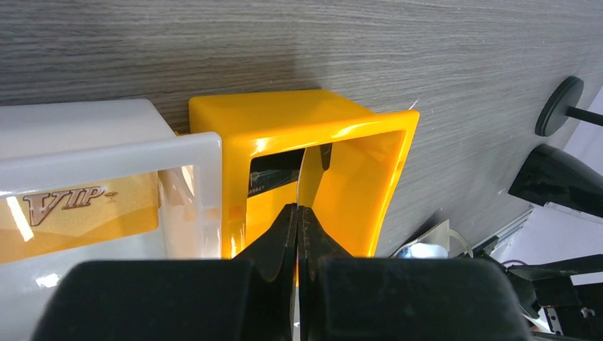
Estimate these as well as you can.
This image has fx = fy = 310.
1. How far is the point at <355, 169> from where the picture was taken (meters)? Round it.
Roughly 0.22 meters.
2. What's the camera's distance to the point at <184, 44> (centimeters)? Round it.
It's 16 centimeters away.
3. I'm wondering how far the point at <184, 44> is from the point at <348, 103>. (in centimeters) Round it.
I get 10 centimeters.
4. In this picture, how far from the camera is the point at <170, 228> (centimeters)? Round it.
Around 17 centimeters.
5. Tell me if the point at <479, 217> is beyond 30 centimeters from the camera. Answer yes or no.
yes
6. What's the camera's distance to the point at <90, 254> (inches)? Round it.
Approximately 7 inches.
